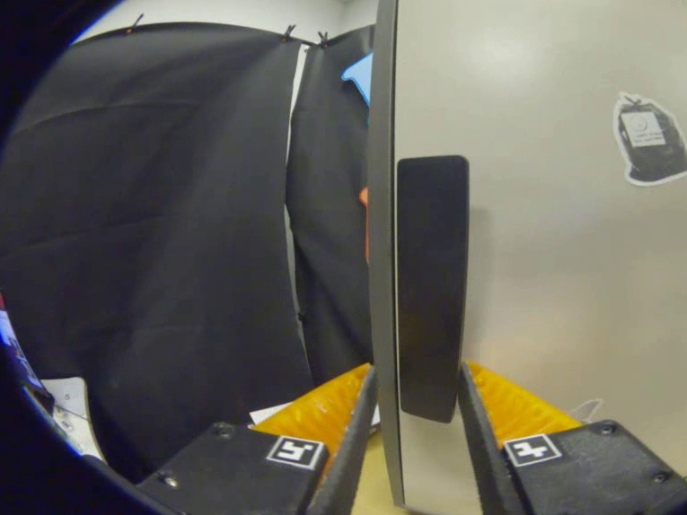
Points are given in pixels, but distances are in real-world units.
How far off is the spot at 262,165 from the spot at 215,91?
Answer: It's about 359 mm.
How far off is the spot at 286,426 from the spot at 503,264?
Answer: It's about 131 mm.
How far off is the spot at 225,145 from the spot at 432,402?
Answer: It's about 940 mm.
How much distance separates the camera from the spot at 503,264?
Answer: Its depth is about 132 mm.
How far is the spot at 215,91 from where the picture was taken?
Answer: About 740 mm from the camera.
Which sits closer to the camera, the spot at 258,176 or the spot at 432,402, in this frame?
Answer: That would be the spot at 432,402.
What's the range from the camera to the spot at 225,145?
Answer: Approximately 809 mm.
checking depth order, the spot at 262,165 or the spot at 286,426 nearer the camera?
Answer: The spot at 286,426 is closer.
